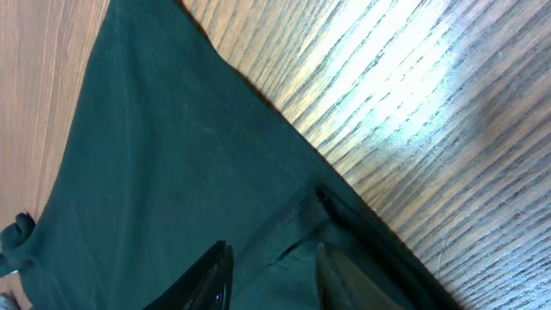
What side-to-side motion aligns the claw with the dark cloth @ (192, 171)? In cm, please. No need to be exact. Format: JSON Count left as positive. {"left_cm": 5}
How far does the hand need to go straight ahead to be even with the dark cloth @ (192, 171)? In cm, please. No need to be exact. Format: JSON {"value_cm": 9}
